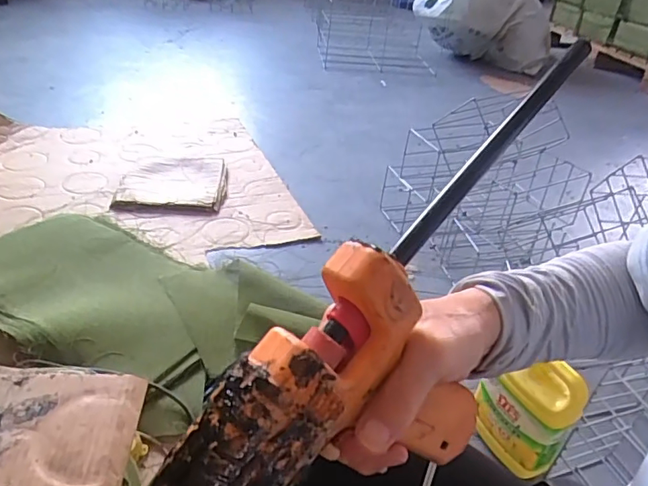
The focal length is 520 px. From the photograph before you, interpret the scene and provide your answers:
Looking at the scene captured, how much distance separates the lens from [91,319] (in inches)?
36.39

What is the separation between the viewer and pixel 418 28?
107.35 inches

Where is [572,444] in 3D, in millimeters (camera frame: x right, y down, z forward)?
(374, 303, 802)

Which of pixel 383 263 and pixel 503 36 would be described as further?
pixel 503 36

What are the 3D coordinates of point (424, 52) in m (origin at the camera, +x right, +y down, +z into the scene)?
(0.507, -0.971, 2.650)

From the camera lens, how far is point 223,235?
4.235ft

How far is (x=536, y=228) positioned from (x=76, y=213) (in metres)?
1.12

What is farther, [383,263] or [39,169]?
[39,169]

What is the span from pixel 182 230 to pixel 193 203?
10.2cm

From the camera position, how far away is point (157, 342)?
928 millimetres

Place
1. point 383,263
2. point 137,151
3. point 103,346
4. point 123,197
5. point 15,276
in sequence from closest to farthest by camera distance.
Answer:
1. point 383,263
2. point 103,346
3. point 15,276
4. point 123,197
5. point 137,151

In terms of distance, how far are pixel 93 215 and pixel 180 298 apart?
1.466 ft

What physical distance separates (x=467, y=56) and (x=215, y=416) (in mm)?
2754

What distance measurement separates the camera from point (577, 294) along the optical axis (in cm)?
35.6

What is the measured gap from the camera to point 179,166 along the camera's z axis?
4.975 ft

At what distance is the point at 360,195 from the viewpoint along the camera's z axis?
152.0 cm

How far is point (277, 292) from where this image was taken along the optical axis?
1093mm

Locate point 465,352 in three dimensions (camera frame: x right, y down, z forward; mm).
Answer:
(72, 56, 268)

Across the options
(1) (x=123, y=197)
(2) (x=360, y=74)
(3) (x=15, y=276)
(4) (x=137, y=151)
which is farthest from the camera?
(2) (x=360, y=74)

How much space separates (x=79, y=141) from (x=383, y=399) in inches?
64.67

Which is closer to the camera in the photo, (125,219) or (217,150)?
(125,219)

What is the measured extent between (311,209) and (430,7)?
1.70 meters

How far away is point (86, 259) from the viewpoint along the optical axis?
1094mm
